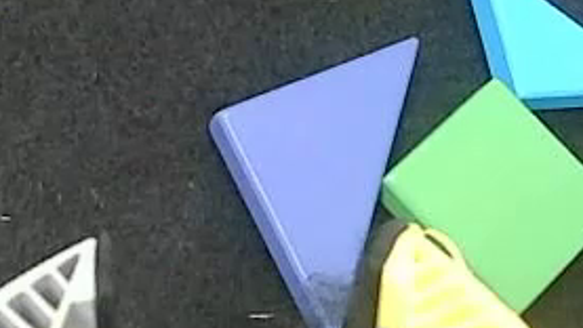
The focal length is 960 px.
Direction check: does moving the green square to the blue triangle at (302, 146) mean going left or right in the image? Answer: Left.
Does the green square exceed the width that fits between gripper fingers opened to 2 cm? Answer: Yes.
